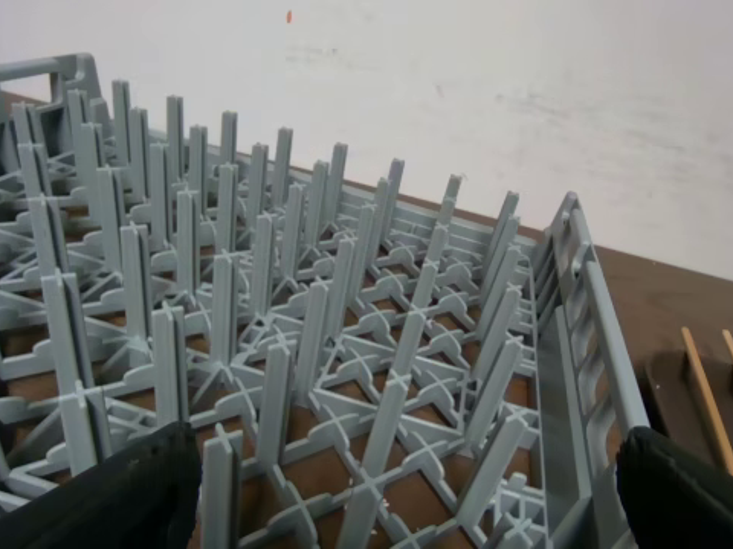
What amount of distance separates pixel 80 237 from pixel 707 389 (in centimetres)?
50.3

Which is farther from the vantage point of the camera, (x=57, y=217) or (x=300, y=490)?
(x=57, y=217)

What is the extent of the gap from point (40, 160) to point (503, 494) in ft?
1.366

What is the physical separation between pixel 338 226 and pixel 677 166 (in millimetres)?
393

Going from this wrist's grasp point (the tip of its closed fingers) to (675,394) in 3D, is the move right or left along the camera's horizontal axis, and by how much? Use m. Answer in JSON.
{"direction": "right", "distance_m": 0.242}

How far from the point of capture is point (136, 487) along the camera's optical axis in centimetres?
7.8

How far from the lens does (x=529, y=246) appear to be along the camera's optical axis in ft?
1.617

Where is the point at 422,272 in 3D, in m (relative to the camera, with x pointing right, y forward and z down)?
(0.042, 0.369, -0.002)

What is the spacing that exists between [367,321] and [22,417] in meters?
0.203

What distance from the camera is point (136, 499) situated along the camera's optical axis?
78 millimetres

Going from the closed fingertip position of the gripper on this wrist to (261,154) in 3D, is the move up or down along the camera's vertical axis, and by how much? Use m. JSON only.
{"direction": "up", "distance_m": 0.132}

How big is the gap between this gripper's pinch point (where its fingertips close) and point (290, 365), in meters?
0.136

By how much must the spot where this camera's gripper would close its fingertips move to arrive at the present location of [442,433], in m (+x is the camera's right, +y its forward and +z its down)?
(0.038, 0.200, 0.062)

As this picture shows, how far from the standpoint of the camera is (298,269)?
41.5cm

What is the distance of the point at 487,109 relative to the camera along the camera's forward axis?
549mm

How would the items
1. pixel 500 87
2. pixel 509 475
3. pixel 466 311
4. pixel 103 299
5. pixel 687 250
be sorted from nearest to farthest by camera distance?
pixel 509 475 < pixel 103 299 < pixel 466 311 < pixel 500 87 < pixel 687 250

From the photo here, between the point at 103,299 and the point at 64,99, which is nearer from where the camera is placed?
the point at 103,299

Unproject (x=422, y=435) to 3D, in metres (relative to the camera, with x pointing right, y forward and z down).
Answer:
(0.034, 0.298, 0.097)

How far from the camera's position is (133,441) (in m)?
0.260

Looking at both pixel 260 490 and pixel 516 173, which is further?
pixel 516 173

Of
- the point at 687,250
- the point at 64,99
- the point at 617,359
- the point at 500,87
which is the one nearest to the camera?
the point at 617,359

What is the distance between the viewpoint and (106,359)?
0.308m

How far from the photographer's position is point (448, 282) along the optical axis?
0.446m

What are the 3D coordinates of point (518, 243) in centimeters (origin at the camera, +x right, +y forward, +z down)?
(15.6, 49.4, -3.2)

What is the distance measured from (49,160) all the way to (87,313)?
0.729 ft

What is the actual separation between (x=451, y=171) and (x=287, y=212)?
11.19 inches

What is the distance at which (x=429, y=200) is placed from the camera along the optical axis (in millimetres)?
615
